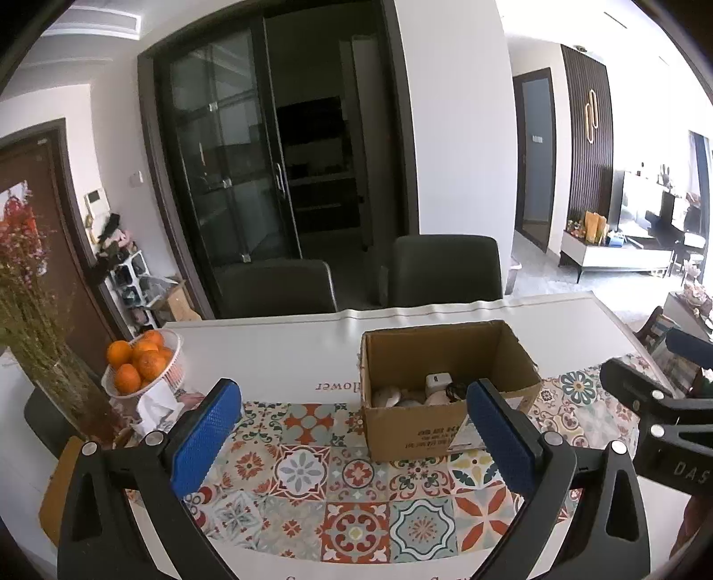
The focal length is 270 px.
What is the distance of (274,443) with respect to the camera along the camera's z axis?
1.406 ft

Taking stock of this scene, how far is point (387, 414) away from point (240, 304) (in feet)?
2.189

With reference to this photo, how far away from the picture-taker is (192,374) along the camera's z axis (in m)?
0.588

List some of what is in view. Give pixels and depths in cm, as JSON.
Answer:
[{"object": "patterned tile runner", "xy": [348, 500], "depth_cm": 33.2}]

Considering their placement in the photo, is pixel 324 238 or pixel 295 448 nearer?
pixel 295 448

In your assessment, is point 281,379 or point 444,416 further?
point 281,379

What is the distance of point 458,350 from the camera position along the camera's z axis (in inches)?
17.04

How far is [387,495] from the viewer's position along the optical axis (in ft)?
1.089

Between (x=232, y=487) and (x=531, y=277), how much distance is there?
267.6 centimetres

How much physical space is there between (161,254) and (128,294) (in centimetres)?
40.5

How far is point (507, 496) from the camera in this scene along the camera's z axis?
285mm

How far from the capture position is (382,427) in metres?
0.317

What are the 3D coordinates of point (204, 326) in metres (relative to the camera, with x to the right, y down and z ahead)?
(-0.463, 0.071, 0.764)

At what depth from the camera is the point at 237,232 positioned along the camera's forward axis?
1629mm

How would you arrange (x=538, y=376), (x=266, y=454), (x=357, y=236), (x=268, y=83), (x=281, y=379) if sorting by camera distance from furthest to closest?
1. (x=357, y=236)
2. (x=268, y=83)
3. (x=281, y=379)
4. (x=266, y=454)
5. (x=538, y=376)

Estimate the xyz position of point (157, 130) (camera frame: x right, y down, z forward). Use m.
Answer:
(-1.247, -1.099, 1.148)

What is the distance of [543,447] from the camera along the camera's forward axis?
0.199ft

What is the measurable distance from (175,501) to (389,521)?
0.373 m
